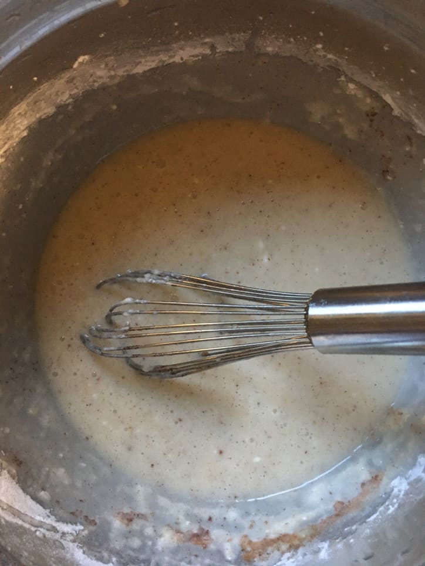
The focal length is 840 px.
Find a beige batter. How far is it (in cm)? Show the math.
Location: (230, 240)
Opposite edges: (219, 498), (222, 119)
Apparent span = √((222 − 219)² + (498 − 119)²) = 379 px
True span ≈ 21.0 cm
Depth = focal length × true span ÷ apparent span = 840 × 21.0 ÷ 379 = 46.5 cm
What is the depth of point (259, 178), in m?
0.473
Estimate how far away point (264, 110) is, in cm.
46.8
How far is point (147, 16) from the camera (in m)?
0.413
